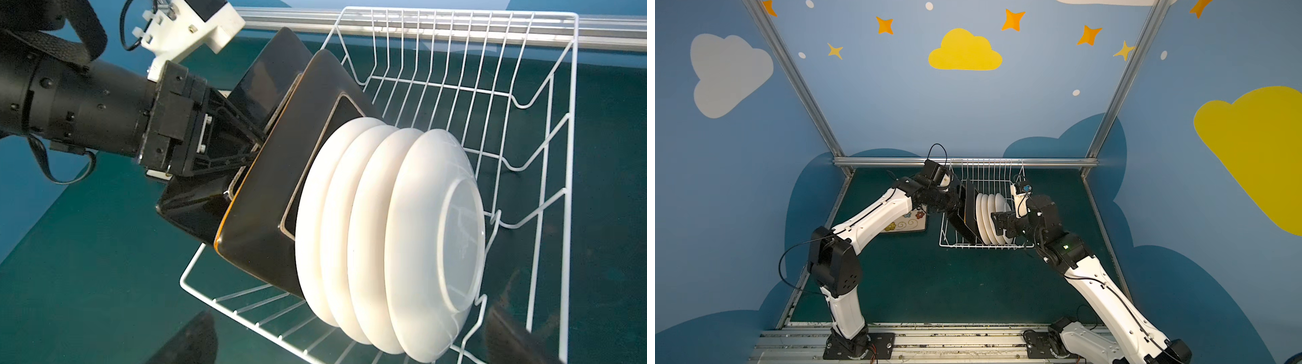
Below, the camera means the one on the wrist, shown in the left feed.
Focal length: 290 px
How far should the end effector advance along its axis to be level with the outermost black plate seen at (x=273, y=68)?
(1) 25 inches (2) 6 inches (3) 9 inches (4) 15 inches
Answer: (3) 9 inches
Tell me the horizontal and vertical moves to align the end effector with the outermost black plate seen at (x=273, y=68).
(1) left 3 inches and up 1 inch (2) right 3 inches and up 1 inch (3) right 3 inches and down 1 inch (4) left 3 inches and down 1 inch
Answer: (1) left 3 inches and up 1 inch
